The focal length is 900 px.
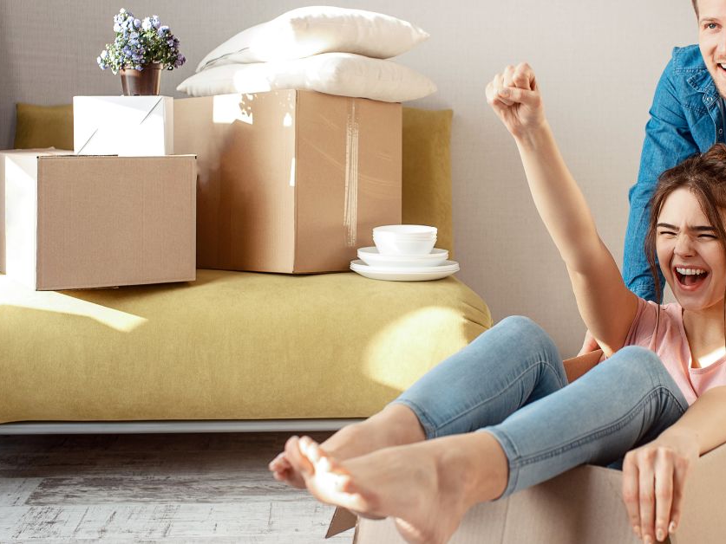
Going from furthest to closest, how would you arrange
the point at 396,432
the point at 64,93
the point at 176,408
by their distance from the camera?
the point at 64,93, the point at 176,408, the point at 396,432

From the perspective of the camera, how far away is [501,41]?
2.76 meters

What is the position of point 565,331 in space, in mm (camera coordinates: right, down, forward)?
(655, 192, 2874)

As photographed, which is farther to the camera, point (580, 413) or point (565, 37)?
point (565, 37)

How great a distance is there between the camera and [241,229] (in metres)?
2.23

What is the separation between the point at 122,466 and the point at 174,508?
32 cm

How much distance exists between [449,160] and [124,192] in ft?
3.49

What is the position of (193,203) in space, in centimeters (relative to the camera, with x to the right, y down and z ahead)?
(-38, -15, 203)

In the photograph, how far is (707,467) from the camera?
3.17ft

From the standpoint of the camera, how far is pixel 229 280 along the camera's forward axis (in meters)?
2.08

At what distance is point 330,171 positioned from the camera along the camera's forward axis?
2162mm

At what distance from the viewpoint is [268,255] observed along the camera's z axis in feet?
7.14

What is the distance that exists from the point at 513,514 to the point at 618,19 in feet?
6.95

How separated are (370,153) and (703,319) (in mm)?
1031

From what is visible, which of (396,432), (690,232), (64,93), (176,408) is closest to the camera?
(396,432)

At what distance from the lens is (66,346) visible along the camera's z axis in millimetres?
1884

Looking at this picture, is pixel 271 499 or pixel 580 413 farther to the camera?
pixel 271 499

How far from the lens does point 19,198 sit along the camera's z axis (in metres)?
1.96

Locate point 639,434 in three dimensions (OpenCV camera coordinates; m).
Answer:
(0.35, 0.21, 1.12)

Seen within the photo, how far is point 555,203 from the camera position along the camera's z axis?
1.31 m

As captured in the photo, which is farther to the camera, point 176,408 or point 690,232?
point 176,408

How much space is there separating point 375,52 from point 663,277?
0.98 m

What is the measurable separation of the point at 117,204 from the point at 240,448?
0.72m
